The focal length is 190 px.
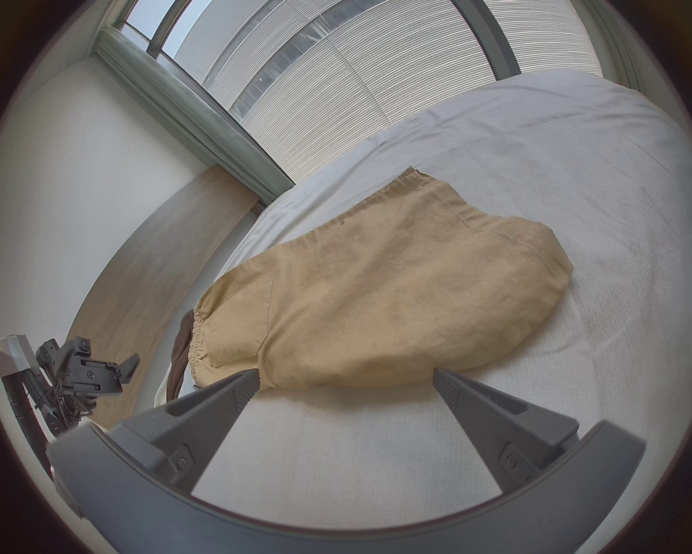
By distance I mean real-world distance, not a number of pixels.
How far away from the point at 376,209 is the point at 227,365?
0.983 feet

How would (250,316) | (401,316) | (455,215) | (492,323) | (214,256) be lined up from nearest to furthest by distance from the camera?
(492,323) < (401,316) < (455,215) < (250,316) < (214,256)

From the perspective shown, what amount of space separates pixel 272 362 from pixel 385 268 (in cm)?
13.3

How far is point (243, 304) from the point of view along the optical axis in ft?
0.820

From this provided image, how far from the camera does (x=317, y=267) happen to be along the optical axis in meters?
0.238

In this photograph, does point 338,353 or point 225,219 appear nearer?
point 338,353

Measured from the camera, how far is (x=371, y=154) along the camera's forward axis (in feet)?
1.573

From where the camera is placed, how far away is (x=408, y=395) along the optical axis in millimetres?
105

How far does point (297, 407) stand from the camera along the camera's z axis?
0.486 feet

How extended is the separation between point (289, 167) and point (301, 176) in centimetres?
10.3

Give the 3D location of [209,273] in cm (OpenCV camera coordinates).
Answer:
(-70.7, -1.9, 84.2)

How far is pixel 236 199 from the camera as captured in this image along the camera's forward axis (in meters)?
1.024

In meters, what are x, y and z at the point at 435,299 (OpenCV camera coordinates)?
(0.055, 0.013, 0.106)

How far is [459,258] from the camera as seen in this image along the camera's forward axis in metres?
0.118

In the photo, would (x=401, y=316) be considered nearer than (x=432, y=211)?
Yes

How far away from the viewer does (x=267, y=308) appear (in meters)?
0.224

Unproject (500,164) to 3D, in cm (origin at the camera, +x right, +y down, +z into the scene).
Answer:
(18.9, -13.6, 16.2)

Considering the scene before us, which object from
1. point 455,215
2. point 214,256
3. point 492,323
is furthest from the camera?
point 214,256

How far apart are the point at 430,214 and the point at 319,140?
3.462 feet

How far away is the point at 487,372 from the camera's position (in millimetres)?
84

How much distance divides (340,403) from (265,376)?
8.1 centimetres

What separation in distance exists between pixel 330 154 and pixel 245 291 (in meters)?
1.004
